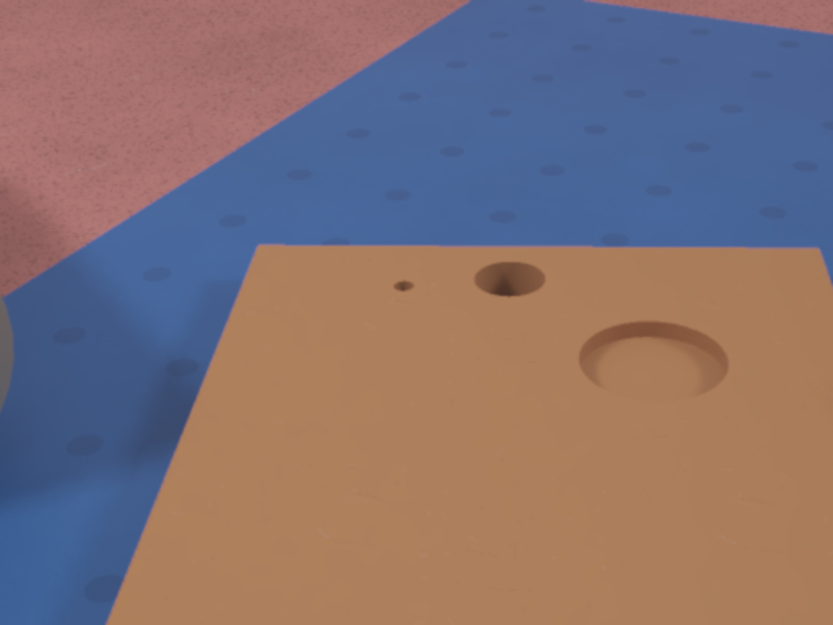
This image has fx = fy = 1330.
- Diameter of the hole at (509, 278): 0.6in
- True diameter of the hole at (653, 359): 1.2in
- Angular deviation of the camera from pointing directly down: 60 deg
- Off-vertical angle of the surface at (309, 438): 90 deg
